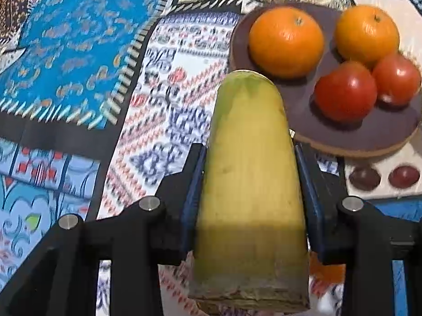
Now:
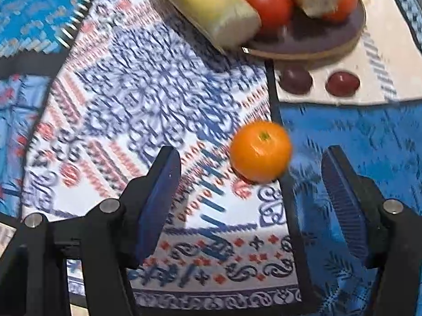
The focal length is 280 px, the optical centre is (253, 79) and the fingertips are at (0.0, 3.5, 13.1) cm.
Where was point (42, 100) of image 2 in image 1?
[94, 190]
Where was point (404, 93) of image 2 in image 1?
out of view
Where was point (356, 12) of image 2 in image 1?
[418, 96]
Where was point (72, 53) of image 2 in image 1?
[124, 133]
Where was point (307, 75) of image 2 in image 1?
[376, 171]
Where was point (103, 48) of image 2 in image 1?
[159, 130]
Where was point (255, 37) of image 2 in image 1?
[329, 133]
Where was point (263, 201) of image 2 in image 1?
[337, 298]
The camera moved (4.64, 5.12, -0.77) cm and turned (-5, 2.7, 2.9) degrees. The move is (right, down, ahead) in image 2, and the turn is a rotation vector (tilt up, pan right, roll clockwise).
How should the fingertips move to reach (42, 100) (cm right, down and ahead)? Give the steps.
Same point in image 1: (94, 190)
Lens distortion: too large to triangulate
Depth ≈ 16.5 cm
Right of the camera ≈ -15.8 cm
Down from the camera ≈ 1.5 cm
Offset = (right, down, depth) - fingertips = (-15.8, 1.5, 16.5) - (0.0, 3.5, 13.1) = (-15.8, -2.0, 3.4) cm
Between the fingers? no
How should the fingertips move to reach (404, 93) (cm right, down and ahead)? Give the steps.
Same point in image 1: out of view, so can't triangulate
Depth ≈ 21.9 cm
Right of the camera ≈ 13.2 cm
Down from the camera ≈ 1.2 cm
Offset = (right, down, depth) - fingertips = (13.2, 1.2, 21.9) - (0.0, 3.5, 13.1) = (13.2, -2.3, 8.8) cm
Between the fingers? no
